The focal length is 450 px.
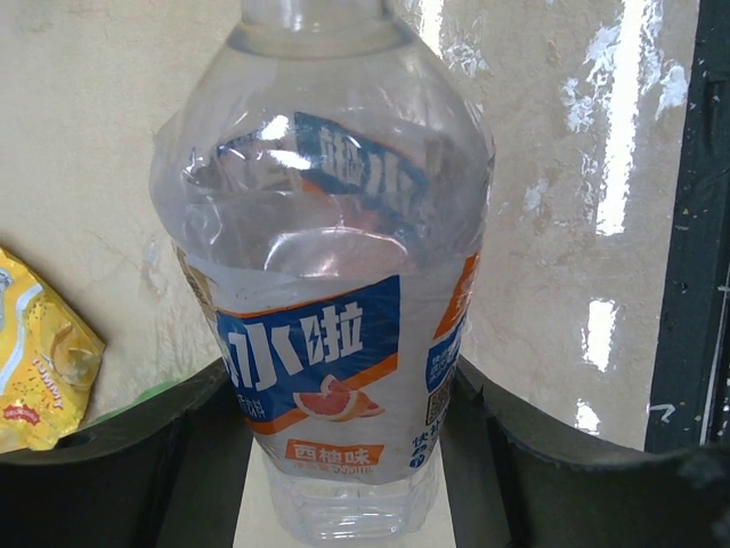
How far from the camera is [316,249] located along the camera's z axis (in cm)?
7.9

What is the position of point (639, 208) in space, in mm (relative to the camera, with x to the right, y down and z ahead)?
(147, -38, 242)

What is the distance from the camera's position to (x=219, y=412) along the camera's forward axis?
3.95 inches

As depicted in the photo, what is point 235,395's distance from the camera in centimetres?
11.0

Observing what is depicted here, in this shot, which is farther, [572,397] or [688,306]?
[572,397]

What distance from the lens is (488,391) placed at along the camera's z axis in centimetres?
9.9

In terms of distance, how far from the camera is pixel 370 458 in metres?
0.112

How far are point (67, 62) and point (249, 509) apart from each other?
37.2cm

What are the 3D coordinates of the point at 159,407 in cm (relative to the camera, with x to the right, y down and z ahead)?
(-4.3, 2.6, 9.0)

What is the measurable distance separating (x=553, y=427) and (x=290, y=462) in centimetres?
6.8

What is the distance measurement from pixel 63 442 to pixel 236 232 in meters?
0.045

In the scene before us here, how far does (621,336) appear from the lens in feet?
0.834

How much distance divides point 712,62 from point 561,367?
0.181 meters

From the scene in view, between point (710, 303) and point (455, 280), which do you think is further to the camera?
point (710, 303)

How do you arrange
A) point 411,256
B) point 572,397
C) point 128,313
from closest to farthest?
1. point 411,256
2. point 572,397
3. point 128,313

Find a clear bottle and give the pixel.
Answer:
(331, 227)

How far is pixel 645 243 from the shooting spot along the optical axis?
24.4 cm

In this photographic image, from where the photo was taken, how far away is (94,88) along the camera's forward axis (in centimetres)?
33.2
